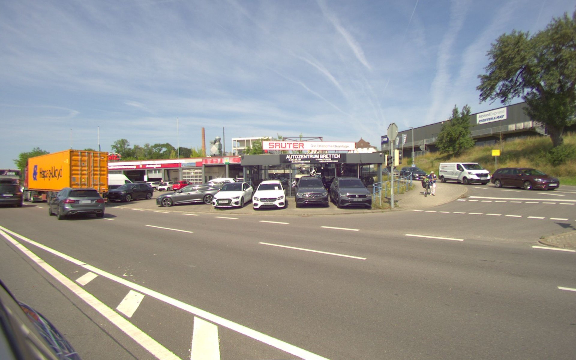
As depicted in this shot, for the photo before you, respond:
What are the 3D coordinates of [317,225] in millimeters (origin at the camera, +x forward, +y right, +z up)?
(11577, 1313, -1753)

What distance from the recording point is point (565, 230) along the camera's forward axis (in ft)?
29.3

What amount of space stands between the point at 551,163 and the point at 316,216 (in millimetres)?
27249

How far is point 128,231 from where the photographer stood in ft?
34.1

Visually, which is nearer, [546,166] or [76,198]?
[76,198]

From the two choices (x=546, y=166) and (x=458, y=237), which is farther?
(x=546, y=166)

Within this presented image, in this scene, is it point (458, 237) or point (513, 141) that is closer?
point (458, 237)

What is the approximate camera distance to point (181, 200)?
20.5m

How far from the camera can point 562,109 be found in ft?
93.7

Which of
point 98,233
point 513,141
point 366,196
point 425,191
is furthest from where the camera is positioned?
point 513,141

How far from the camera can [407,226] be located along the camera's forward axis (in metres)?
11.0

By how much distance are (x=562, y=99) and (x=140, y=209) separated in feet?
128

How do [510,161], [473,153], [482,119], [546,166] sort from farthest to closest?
[482,119]
[473,153]
[510,161]
[546,166]

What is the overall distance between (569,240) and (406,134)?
255ft

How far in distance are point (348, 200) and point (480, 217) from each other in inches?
236

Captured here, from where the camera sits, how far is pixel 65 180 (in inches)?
821

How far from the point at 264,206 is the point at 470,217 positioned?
962 centimetres

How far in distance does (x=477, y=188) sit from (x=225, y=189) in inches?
757

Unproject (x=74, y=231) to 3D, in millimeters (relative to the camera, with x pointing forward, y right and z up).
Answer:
(10356, -7218, -1758)

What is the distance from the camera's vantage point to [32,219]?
47.9 ft

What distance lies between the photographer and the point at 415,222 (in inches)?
466

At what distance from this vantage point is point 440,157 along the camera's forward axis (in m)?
58.5

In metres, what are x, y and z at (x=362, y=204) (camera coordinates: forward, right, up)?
(16.10, 4.25, -1.31)
